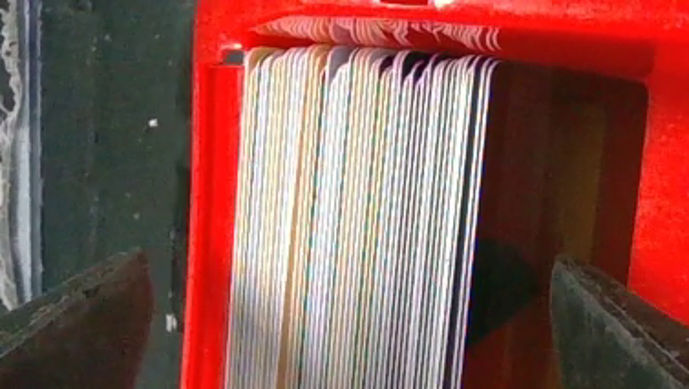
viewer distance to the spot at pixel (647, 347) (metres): 0.10
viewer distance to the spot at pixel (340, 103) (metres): 0.13
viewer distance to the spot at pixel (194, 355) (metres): 0.16
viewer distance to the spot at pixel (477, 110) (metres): 0.12
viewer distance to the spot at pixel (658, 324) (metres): 0.11
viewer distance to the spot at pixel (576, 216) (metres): 0.15
